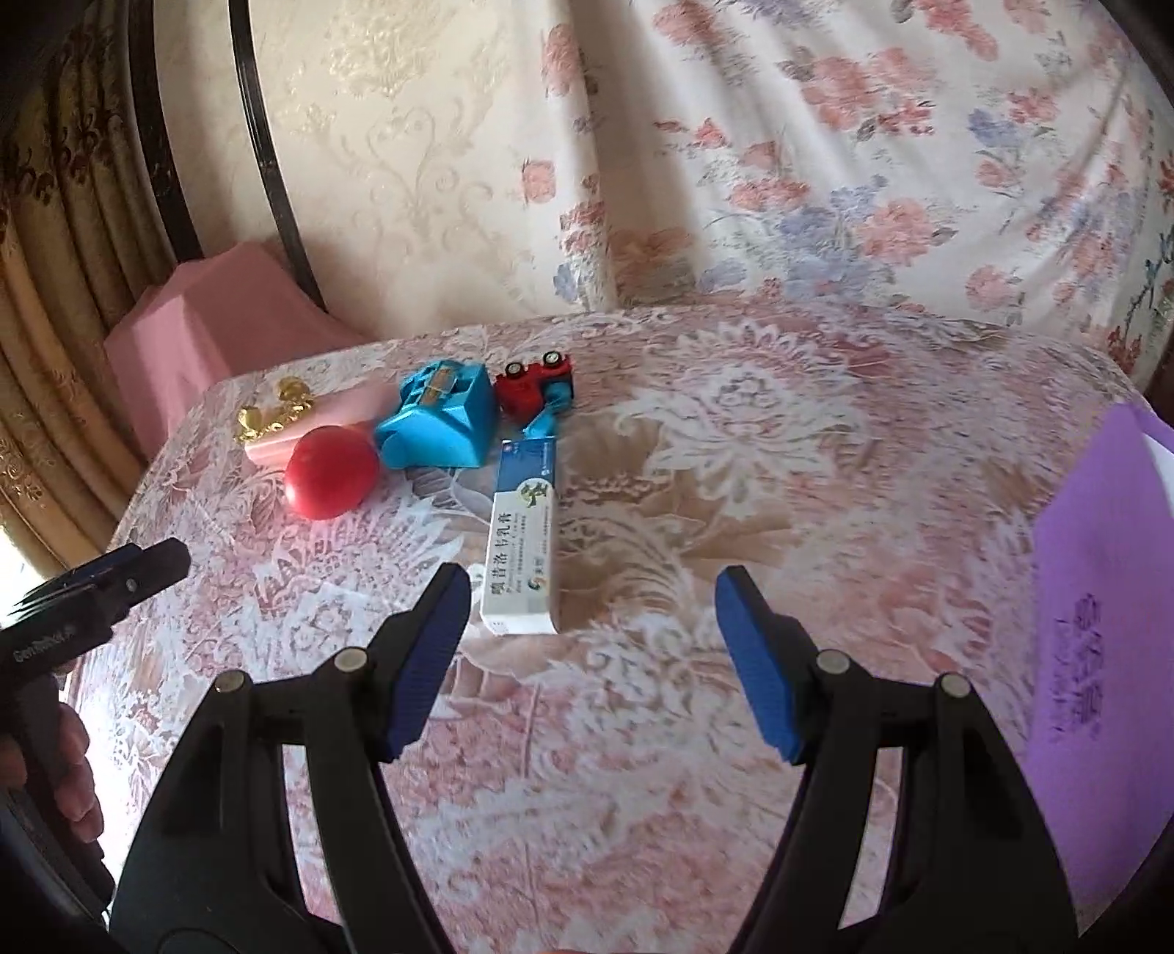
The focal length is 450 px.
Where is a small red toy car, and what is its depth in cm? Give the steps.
Location: (519, 389)
Opposite edges: (499, 406), (570, 359)
Span in the image = √((570 - 499)² + (406 - 359)²) = 85 px
Physical span ≈ 5.6 cm
Depth = focal length · physical span / span in the image = 450 · 5.6 / 85 = 29.6 cm
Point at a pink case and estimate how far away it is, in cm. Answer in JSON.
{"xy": [356, 409], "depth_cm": 29.0}
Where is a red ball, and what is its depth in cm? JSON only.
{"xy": [332, 468], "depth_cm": 24.1}
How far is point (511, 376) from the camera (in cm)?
29.0
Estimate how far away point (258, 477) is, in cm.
30.2
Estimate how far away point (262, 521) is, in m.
0.27
